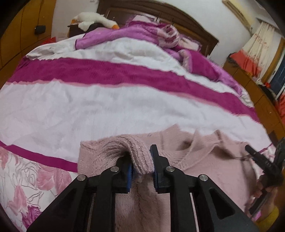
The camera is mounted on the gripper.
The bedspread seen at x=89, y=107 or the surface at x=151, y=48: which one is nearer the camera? bedspread seen at x=89, y=107
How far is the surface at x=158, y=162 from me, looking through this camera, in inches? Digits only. 3
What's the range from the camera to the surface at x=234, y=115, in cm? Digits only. 37
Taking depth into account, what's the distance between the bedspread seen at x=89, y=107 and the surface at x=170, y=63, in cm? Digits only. 44
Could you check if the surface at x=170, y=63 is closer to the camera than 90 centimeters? yes
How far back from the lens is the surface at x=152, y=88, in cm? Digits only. 26
